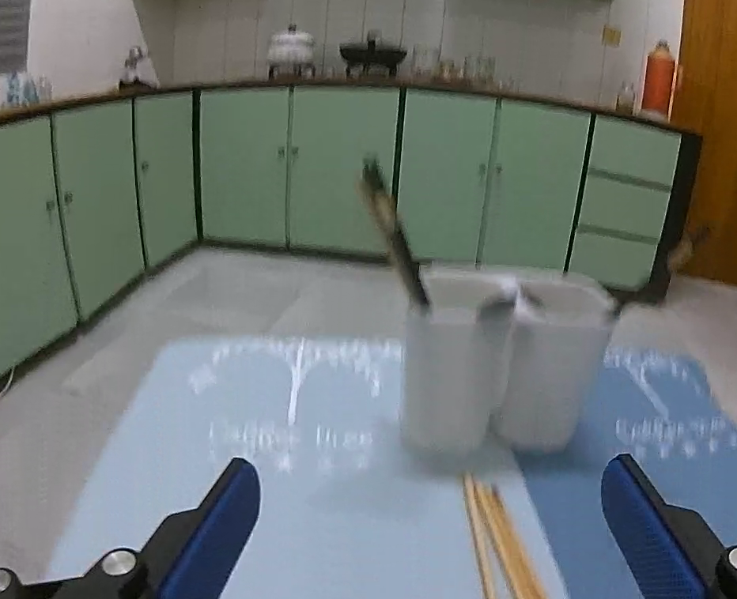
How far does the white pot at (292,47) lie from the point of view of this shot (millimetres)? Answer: I'd say 1987 mm.
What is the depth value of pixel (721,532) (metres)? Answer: 0.257 m, roughly.
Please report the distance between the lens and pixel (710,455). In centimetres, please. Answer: Roughly 33.4 cm.
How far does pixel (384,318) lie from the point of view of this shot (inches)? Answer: It's 65.7 in away.
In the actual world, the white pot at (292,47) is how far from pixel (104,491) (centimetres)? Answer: Approximately 212.5 cm.
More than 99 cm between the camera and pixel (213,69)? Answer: yes
